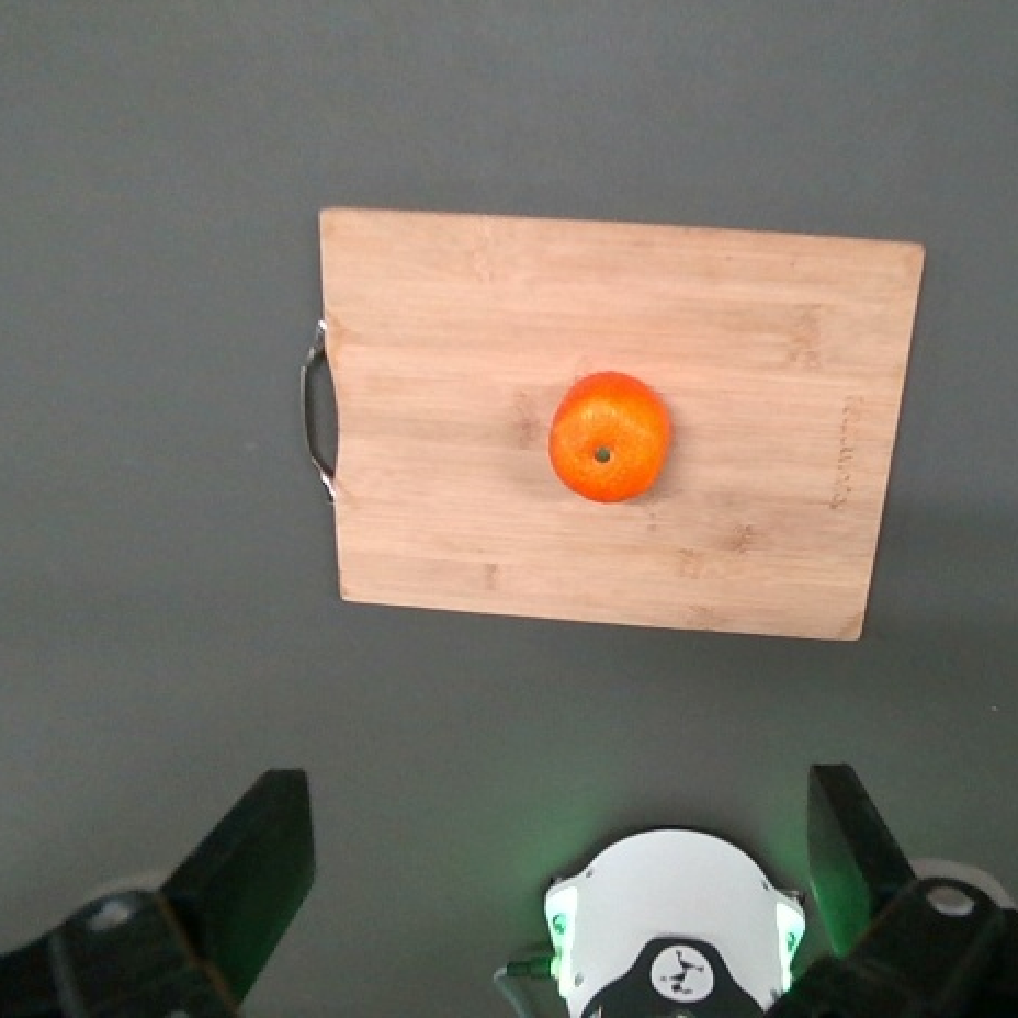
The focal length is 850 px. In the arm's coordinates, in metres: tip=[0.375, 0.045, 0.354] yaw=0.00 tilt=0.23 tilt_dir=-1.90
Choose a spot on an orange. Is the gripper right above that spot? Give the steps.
Orange: pixel (613, 431)
Where the gripper would land: (636, 454)
Error right in the image ≈ -0.012 m
Error up in the image ≈ 0.012 m
Image right, in the arm's axes = (cos(yaw), sin(yaw)) = (cos(0.00), sin(0.00)) = (1.000, 0.000)
Image up, in the arm's axes = (-sin(yaw), cos(yaw)) = (0.000, 1.000)
Move = error right · image right + error up · image up = -0.012 · (1.000, 0.000) + 0.012 · (0.000, 1.000) = (-0.012, 0.012) m
New position = tip + move = (0.375, 0.045) + (-0.012, 0.012) = (0.363, 0.057) m
Distance to move = √((-0.012)² + 0.012²) = 0.017 m
Lined up (within 0.02 m)? 0.017 < 0.02, so yes
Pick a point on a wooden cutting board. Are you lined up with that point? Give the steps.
Wooden cutting board: pixel (768, 336)
Where the gripper would land: (636, 454)
Error right in the image ≈ 0.072 m
Error up in the image ≈ 0.053 m
Image right, in the arm's axes = (cos(yaw), sin(yaw)) = (cos(0.00), sin(0.00)) = (1.000, 0.000)
Image up, in the arm's axes = (-sin(yaw), cos(yaw)) = (0.000, 1.000)
Move = error right · image right + error up · image up = 0.072 · (1.000, 0.000) + 0.053 · (0.000, 1.000) = (0.072, 0.053) m
New position = tip + move = (0.375, 0.045) + (0.072, 0.053) = (0.447, 0.098) m
Distance to move = √(0.072² + 0.053²) = 0.089 m
Lined up (within 0.02 m)? 0.089 ≥ 0.02, so no
